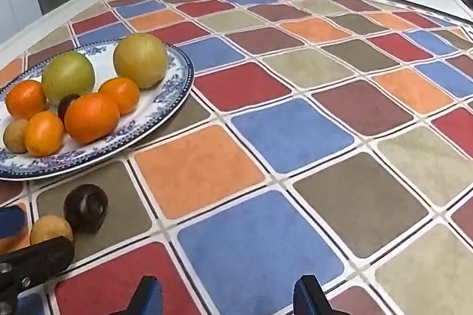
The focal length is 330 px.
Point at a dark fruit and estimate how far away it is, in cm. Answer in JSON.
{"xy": [86, 203], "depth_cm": 17.2}
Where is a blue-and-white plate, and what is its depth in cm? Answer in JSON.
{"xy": [158, 104], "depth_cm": 24.7}
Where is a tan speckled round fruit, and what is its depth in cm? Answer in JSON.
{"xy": [50, 226], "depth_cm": 16.1}
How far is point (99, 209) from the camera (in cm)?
17.8
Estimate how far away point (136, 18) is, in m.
0.421
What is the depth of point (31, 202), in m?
0.202
